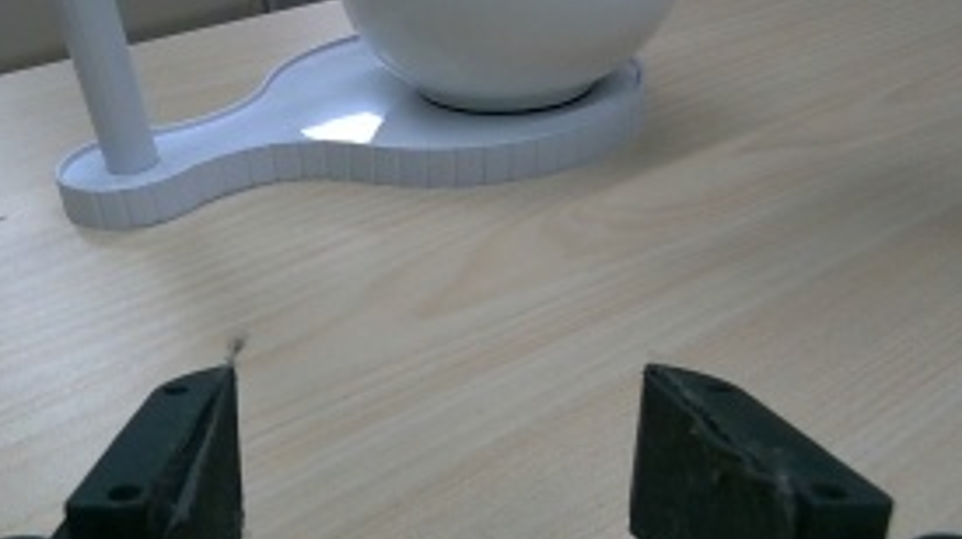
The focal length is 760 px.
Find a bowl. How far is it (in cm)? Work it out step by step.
Pixel: (498, 22)
Endpoints: (358, 28), (655, 28)
Span in pixels = 655 - 358 = 297 px
Physical span ≈ 10.8 cm
Distance = focal length * physical span / span in pixels = 760 * 10.8 / 297 = 27.6 cm
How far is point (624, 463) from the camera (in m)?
0.168
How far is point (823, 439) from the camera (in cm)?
17.0
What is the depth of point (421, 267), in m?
0.238
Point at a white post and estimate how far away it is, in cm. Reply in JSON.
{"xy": [127, 127], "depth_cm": 27.3}
